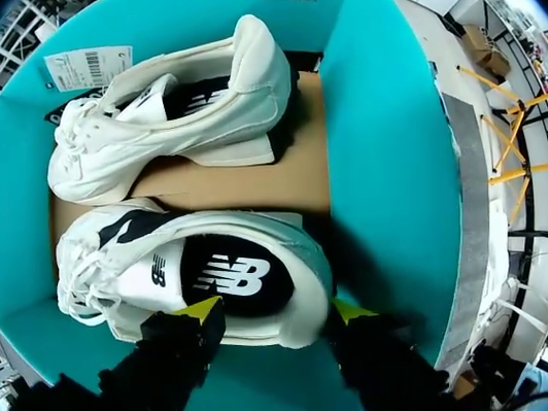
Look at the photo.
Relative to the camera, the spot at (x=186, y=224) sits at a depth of 111 mm.
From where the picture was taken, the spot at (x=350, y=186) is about 151 mm away.
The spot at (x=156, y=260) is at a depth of 123 mm.
